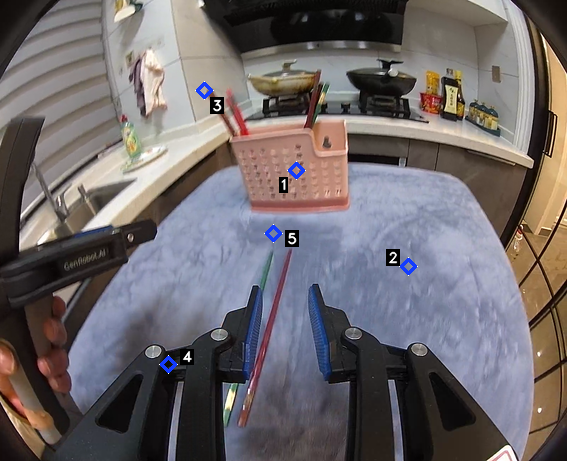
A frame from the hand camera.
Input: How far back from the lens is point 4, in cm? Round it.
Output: 6 cm.
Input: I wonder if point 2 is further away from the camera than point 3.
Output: No.
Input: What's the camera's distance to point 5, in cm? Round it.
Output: 36 cm.
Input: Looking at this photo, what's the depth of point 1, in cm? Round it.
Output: 34 cm.
